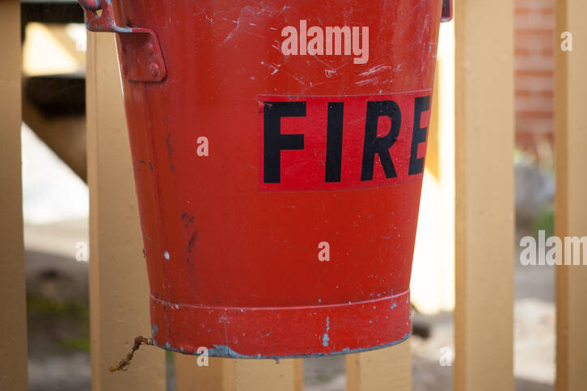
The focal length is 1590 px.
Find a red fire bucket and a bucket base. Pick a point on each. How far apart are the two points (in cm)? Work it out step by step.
Red fire bucket: at (274, 129), depth ≈ 127.5 cm
Bucket base: at (280, 327), depth ≈ 130.1 cm
Gap across the image ≈ 16.2 cm
Depth gap = 130.1 - 127.5 = 2.6 cm
Total distance = √(gap across the image² + depth gap²) = √(16.2² + 2.6²) = 16.4 cm
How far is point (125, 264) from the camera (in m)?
1.544
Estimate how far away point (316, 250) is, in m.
1.302
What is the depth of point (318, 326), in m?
1.307
